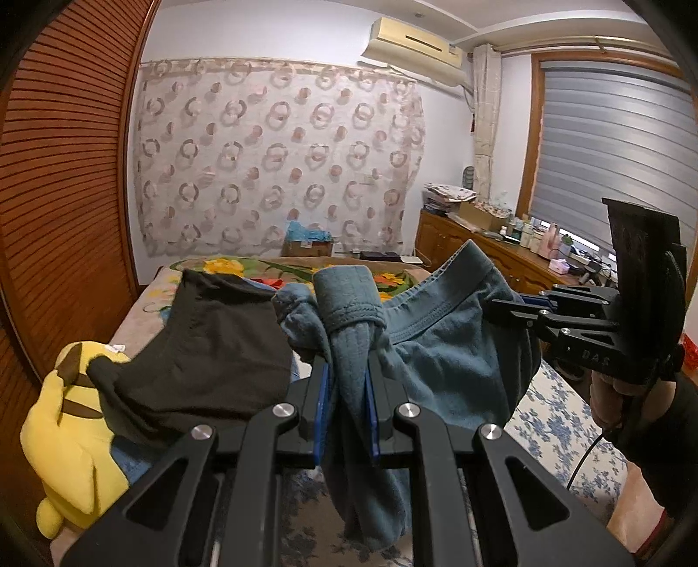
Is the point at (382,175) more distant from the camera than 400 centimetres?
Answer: No
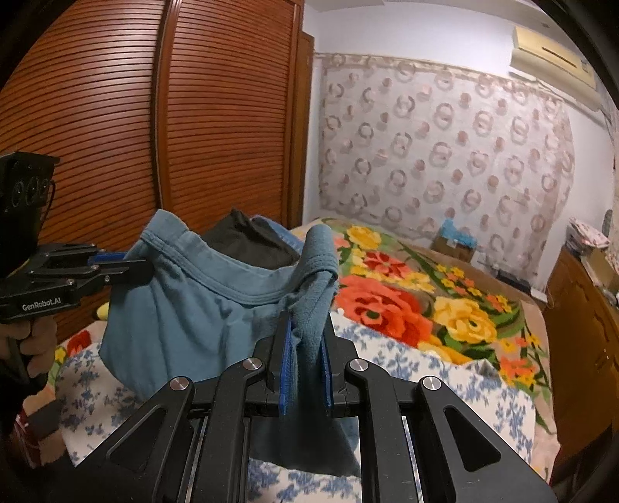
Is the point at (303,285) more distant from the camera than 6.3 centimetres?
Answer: Yes
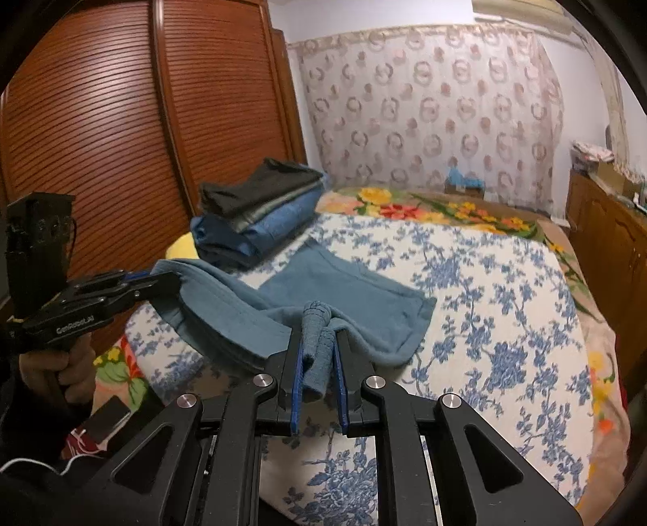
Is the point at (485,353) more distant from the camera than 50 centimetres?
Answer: No
